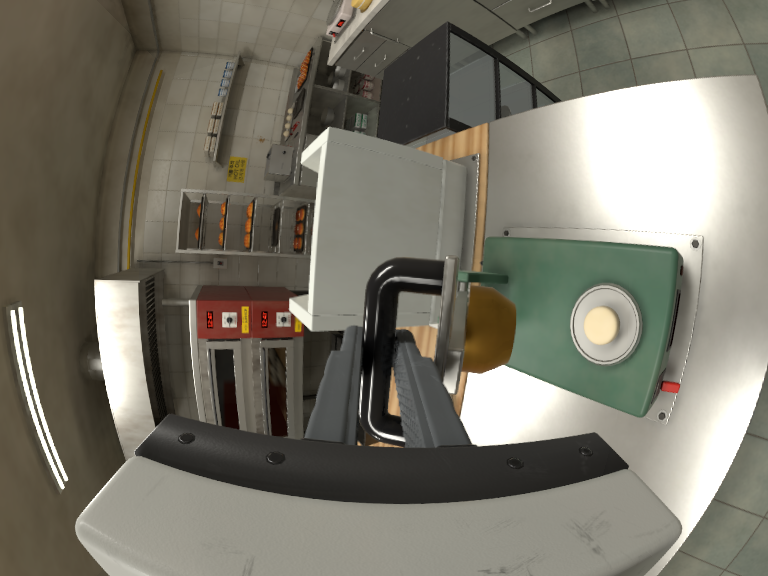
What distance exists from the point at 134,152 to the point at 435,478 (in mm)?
3443

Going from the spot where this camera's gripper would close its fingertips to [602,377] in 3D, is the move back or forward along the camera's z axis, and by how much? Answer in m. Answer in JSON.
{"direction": "forward", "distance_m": 0.131}

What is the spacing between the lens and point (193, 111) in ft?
7.690

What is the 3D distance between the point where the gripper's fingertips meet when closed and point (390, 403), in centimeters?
87.0

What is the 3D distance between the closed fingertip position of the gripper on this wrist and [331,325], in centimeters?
38.3

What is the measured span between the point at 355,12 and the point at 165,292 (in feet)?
9.281

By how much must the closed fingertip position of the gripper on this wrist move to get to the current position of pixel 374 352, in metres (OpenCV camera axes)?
(-0.001, -0.001, -0.029)

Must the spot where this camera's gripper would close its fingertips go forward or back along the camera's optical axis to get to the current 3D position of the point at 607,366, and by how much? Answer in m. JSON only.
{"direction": "forward", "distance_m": 0.126}

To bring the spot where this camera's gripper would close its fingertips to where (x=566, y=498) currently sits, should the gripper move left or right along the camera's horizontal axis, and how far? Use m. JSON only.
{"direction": "right", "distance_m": 0.045}

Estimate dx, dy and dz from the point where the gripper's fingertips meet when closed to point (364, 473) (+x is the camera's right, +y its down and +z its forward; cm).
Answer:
(0.0, 0.4, -14.3)

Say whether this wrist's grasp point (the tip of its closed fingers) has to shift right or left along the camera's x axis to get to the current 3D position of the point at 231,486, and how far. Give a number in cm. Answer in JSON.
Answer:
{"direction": "left", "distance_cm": 2.7}

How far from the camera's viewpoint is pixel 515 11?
106.6 cm

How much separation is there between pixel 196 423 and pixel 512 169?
675 millimetres

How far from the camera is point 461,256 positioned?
0.712 meters

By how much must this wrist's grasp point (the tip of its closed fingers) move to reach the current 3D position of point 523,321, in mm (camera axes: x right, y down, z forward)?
(226, 16, 257)

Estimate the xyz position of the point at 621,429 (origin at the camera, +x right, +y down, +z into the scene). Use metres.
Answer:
(0.387, 0.231, 0.369)

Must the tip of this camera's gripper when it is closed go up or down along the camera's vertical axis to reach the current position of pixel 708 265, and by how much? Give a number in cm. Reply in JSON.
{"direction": "up", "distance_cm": 6.9}

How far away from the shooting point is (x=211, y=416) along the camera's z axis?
2.104m

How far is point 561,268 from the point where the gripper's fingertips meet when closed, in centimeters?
33.4

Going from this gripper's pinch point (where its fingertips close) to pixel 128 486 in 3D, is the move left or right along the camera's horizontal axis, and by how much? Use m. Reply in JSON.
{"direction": "left", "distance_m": 0.048}
